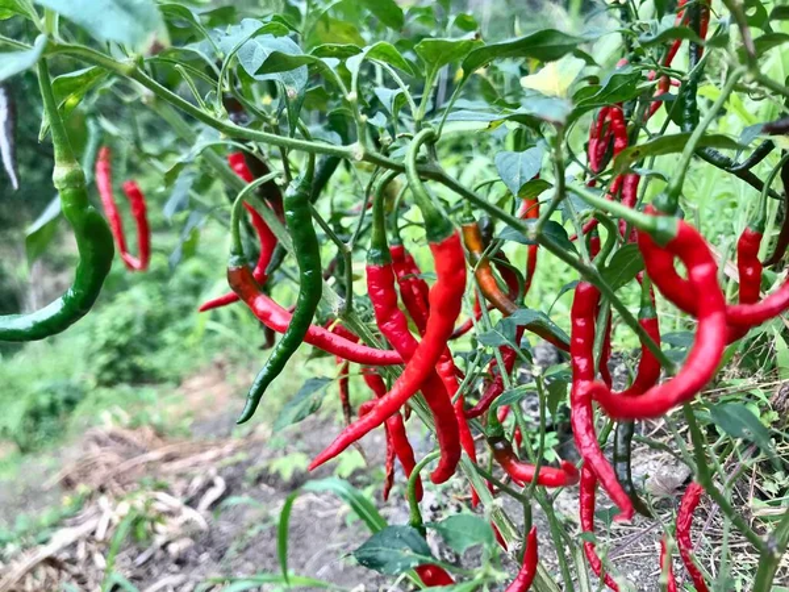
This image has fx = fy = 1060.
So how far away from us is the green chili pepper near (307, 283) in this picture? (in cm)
52.9 centimetres.
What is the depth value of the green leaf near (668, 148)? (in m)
0.463 metres.
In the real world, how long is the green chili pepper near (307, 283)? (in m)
0.134 metres.
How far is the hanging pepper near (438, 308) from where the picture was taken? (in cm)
49.5 centimetres.
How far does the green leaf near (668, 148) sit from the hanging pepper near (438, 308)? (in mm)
126 millimetres.
